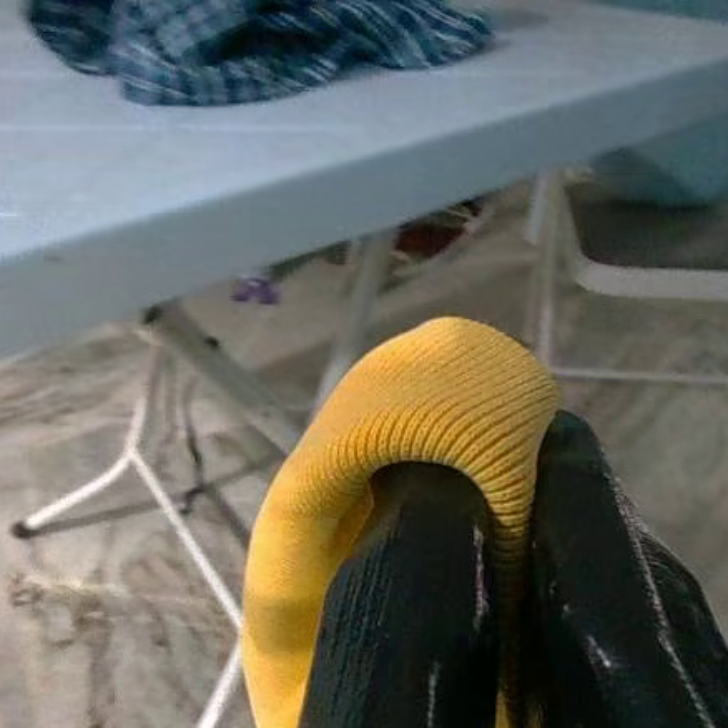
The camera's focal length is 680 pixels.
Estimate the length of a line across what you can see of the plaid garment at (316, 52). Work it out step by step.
True size ≈ 29.0 cm
Edge pixels: (57, 52), (474, 52)
Size in the image = 474 − 57 = 417 px
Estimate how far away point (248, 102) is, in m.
0.412
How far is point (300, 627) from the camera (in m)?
0.097
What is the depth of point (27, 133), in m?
0.373
